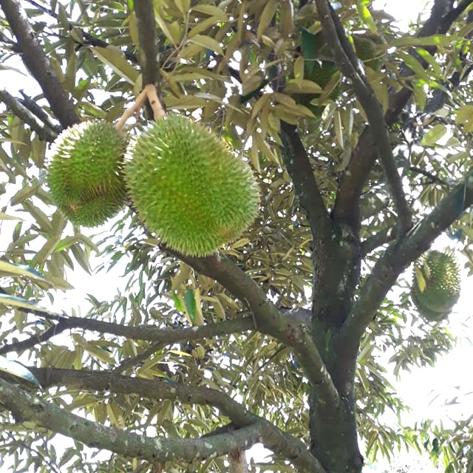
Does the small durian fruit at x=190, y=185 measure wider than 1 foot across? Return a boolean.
False
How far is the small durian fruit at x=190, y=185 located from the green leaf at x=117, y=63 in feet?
0.9
